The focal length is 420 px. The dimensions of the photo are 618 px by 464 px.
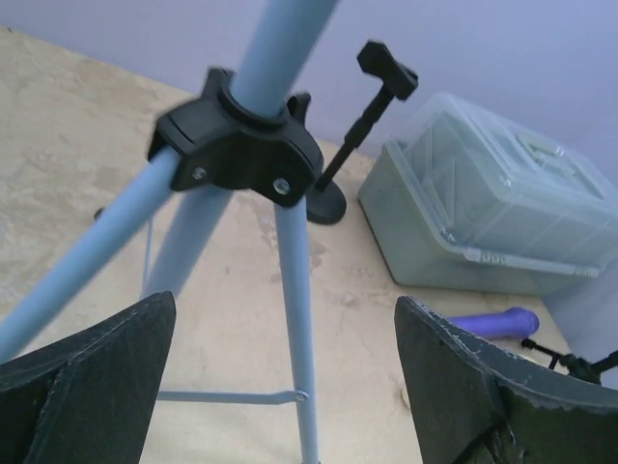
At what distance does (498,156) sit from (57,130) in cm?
51.6

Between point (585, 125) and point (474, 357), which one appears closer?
point (474, 357)

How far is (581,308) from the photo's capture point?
0.778 metres

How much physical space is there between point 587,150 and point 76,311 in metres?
0.930

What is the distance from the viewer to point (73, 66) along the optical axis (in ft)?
1.824

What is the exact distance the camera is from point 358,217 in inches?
25.96

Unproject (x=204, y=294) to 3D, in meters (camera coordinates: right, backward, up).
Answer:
(-0.108, -0.428, -0.064)

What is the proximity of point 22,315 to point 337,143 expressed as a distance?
686 millimetres

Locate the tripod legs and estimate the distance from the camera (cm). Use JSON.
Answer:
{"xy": [297, 280], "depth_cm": 19.1}

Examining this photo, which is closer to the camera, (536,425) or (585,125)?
(536,425)

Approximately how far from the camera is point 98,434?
9.1cm

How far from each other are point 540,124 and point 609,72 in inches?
5.33

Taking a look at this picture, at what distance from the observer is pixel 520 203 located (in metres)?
0.499

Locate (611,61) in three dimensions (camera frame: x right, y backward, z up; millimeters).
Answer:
(535, -737, 302)

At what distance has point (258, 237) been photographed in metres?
0.521

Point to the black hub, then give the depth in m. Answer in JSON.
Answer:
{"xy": [238, 155], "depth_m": 0.138}

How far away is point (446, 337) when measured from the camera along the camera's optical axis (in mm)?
100

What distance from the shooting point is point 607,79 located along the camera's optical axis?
0.762 m

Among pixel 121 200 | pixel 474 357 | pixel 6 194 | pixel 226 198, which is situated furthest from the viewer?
pixel 6 194
